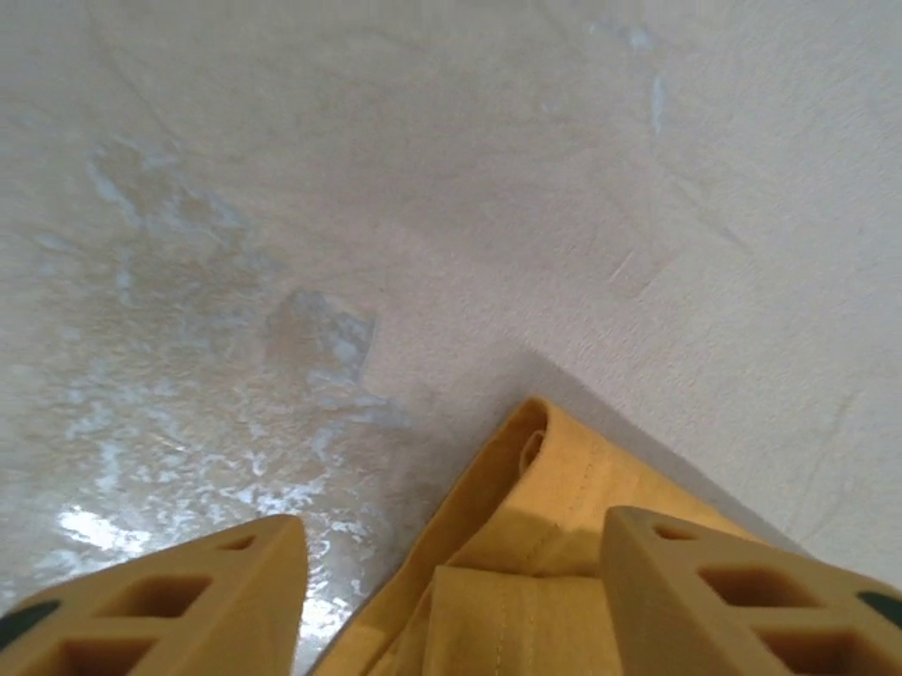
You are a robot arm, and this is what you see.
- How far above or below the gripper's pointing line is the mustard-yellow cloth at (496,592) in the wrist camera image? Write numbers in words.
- thirty-three millimetres down
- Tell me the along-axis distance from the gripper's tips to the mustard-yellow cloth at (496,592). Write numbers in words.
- fifteen millimetres
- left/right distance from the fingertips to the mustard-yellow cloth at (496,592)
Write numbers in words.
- eleven millimetres right
